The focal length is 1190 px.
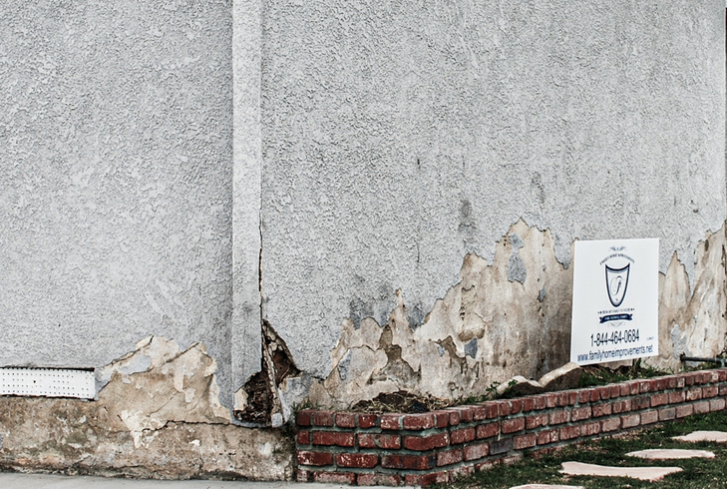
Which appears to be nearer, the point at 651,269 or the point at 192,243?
the point at 192,243

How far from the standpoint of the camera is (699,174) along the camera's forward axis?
891cm

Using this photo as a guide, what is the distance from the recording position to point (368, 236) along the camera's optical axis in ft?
20.7

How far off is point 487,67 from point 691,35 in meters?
2.69

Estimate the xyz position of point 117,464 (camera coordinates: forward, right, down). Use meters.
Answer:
(6.24, -1.23, 1.10)

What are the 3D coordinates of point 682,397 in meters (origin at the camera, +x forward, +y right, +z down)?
(7.68, 2.08, 1.00)

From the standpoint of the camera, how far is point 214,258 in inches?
237

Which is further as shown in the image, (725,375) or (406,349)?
(725,375)

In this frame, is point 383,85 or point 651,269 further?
point 651,269

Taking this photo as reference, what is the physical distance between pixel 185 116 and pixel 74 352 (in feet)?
4.46

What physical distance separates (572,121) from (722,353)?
264 cm

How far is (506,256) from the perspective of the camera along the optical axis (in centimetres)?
712

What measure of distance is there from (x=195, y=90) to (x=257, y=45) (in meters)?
0.44

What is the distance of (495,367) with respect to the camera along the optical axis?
7082mm

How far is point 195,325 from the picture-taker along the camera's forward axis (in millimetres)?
6075

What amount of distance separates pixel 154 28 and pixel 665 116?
4.08 meters

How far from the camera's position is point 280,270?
5938 millimetres

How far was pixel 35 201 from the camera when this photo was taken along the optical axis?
253 inches

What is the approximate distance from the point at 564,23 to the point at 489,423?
283 cm

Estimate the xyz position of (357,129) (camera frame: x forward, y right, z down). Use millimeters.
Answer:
(6239, -30, -604)

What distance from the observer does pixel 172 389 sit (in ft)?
20.1
